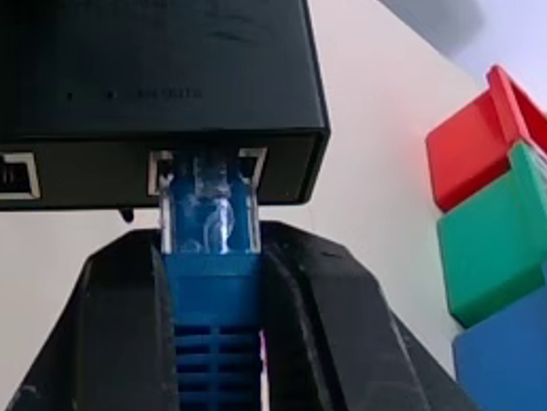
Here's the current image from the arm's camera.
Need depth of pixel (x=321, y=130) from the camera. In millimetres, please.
~110 mm
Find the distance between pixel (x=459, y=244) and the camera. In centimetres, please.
~55.6 cm
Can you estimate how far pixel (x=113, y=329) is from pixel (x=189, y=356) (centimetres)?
~2.0 cm
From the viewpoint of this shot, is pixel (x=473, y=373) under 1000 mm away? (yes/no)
yes
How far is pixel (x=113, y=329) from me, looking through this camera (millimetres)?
~74 mm
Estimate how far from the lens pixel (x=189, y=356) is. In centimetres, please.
~9.2 cm
